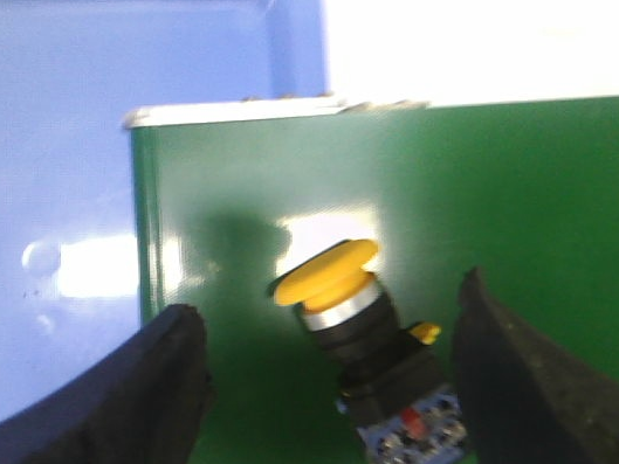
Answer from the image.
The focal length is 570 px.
Input: Is the distance from the camera to pixel (507,423) smaller than the distance from the camera to pixel (521,221)?
Output: Yes
Input: How far is pixel (296,83) from where the picture was taken, in centimetres?
Output: 25.2 centimeters
Input: If I'm looking through this camera, how far away is pixel (449,64), in centimetres?
Output: 28.4 centimeters
